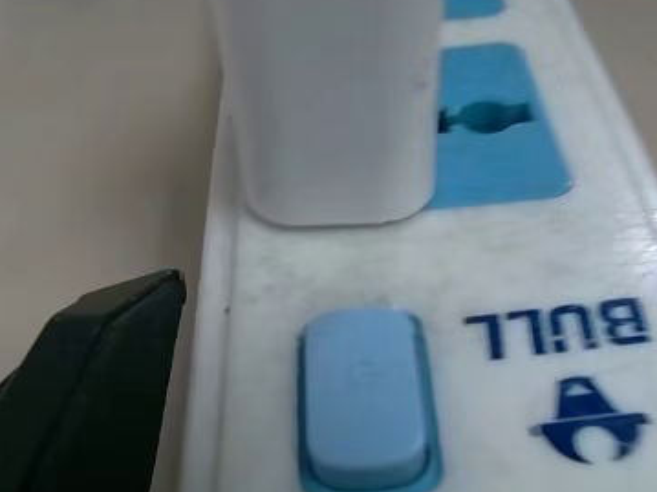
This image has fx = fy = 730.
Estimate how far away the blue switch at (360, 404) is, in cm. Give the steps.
Actual span ≈ 1.2 cm
Edge pixels: (299, 408), (428, 400)
Apparent span = √((428 − 299)² + (408 − 400)²) = 129 px
Distance from the camera = focal length × actual span / apparent span = 730 × 1.2 / 129 = 6.8 cm
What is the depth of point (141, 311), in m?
0.088
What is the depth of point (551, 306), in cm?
7.7
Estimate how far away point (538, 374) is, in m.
0.071
